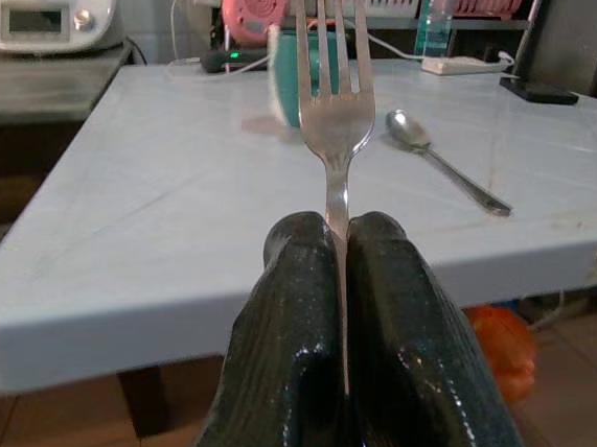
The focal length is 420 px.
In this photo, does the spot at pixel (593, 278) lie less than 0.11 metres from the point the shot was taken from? no
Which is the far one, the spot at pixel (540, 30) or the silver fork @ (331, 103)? the spot at pixel (540, 30)
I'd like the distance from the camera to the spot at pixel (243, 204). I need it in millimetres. about 304 millimetres
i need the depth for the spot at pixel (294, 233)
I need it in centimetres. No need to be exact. about 9 centimetres
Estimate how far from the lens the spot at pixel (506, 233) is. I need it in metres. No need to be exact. about 0.28 metres
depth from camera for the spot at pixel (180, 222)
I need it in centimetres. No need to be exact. about 28 centimetres
